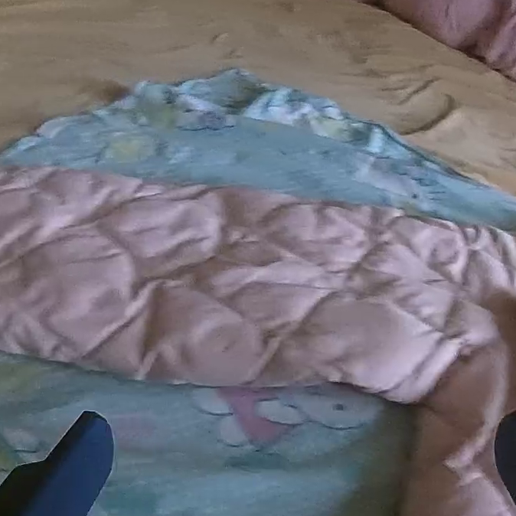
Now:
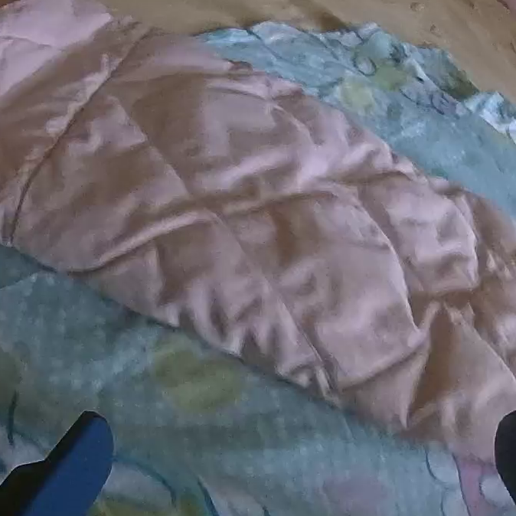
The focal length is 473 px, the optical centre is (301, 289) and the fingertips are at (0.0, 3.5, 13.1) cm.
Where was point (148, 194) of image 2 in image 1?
out of view
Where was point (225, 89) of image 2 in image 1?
out of view
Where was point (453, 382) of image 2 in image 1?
[167, 330]
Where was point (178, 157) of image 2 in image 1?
out of view
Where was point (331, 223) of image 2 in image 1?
[60, 254]
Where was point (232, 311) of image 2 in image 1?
out of view
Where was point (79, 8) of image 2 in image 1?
out of view
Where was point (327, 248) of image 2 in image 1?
[53, 270]
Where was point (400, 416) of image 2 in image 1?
[134, 364]
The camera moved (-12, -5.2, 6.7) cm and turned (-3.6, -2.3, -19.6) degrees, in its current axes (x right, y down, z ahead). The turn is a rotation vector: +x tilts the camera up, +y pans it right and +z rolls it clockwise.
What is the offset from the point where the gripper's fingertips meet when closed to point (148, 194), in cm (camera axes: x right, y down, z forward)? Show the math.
In image 1: out of view, so can't triangulate
Depth by eye ≈ 14.4 cm
Right of the camera ≈ -4.9 cm
Down from the camera ≈ -3.0 cm
From the fingertips = (right, down, depth) - fingertips = (-4.9, -3.0, 14.4) - (0.0, 3.5, 13.1) = (-4.9, -6.5, 1.3) cm
Between the fingers? no
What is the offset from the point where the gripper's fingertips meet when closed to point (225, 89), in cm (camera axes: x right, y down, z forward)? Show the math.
In image 1: out of view, so can't triangulate
Depth by eye ≈ 18.9 cm
Right of the camera ≈ -3.3 cm
Down from the camera ≈ -8.6 cm
From the fingertips = (right, down, depth) - fingertips = (-3.3, -8.6, 18.9) - (0.0, 3.5, 13.1) = (-3.3, -12.1, 5.8) cm
Between the fingers? no
